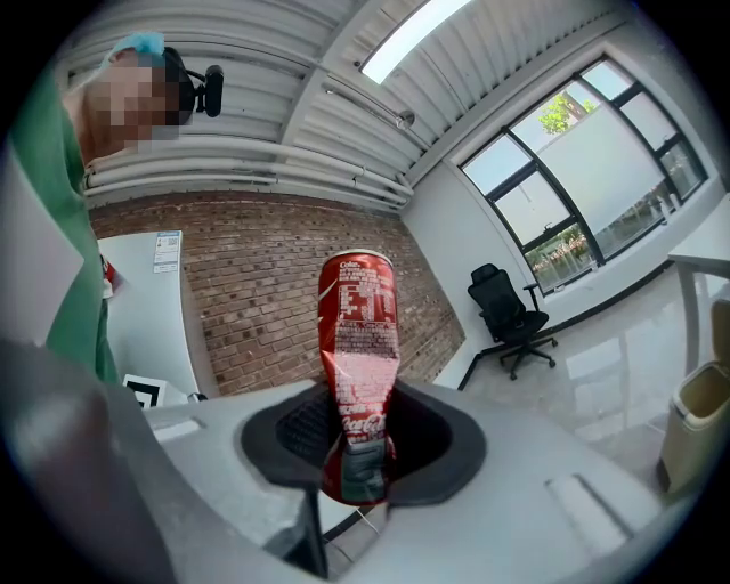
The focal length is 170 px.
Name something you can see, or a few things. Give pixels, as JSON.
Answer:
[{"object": "red can", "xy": [357, 343]}]

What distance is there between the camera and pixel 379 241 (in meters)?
1.888

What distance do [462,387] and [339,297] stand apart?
2.077 meters

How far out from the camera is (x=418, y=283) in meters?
1.967

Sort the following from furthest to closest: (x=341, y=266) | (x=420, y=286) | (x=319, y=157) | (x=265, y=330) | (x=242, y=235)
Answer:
1. (x=420, y=286)
2. (x=319, y=157)
3. (x=242, y=235)
4. (x=265, y=330)
5. (x=341, y=266)

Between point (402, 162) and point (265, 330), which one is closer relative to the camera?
point (265, 330)

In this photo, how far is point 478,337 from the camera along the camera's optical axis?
2047mm

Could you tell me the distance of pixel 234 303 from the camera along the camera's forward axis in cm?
82.3

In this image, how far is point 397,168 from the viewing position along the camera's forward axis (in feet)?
6.760

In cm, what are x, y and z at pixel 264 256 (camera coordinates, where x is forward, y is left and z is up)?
(104.3, 68.1, 23.9)

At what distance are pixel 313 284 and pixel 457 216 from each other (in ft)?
6.538

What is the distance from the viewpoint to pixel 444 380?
150.9cm

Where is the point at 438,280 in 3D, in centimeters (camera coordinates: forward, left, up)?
(233.7, -103.3, 16.7)

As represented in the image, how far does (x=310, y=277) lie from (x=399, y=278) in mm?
963

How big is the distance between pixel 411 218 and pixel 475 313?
164.0 centimetres

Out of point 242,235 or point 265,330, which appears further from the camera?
point 242,235

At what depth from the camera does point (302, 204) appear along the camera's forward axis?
1461 mm

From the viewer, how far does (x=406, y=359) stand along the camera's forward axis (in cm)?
136.4
